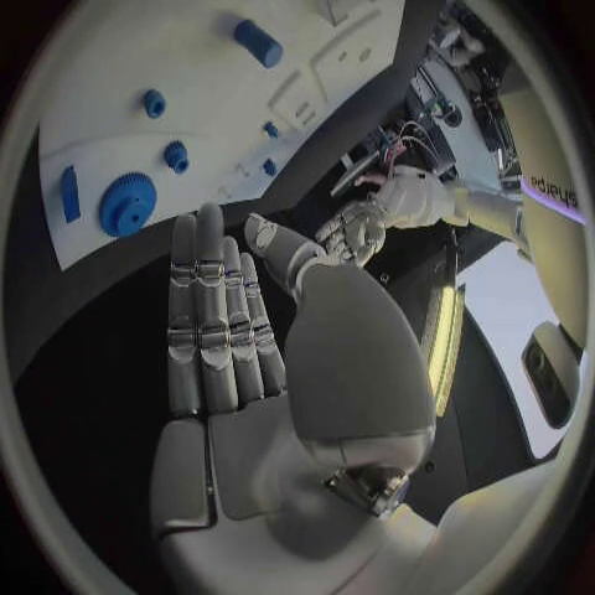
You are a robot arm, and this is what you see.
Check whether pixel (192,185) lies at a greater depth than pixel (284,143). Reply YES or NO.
NO

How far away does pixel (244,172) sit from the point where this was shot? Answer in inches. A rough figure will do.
10 inches

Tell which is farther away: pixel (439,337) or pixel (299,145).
pixel (439,337)

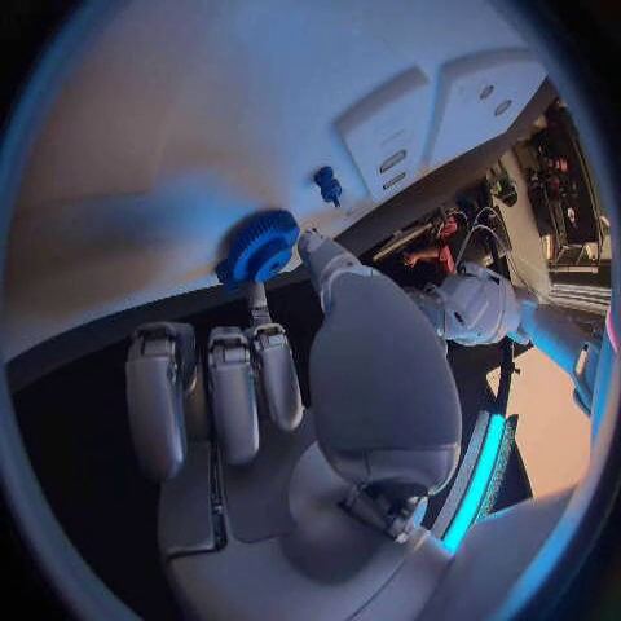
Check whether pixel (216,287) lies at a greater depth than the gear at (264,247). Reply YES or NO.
YES

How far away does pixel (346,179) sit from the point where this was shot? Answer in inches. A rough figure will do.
5 inches

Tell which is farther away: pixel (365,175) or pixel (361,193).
pixel (361,193)

